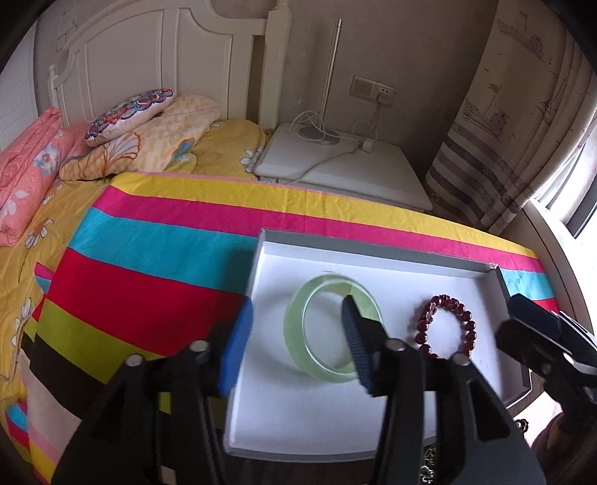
From where the picture was taken, the striped blanket seen at (x=168, y=242) is about 20.4 cm away.
Of the shallow white box seen at (x=373, y=249) and the surface at (x=331, y=383), the one sitting further away is the shallow white box seen at (x=373, y=249).
The surface at (x=343, y=99) appears at a camera distance of 73.3 cm.
As for the surface at (x=273, y=360) and the surface at (x=359, y=238), the farther away is the surface at (x=359, y=238).
The distance between the lens and the surface at (x=194, y=70) is 62.9 cm.
The distance between the lens and the surface at (x=477, y=234) is 29.2 cm.
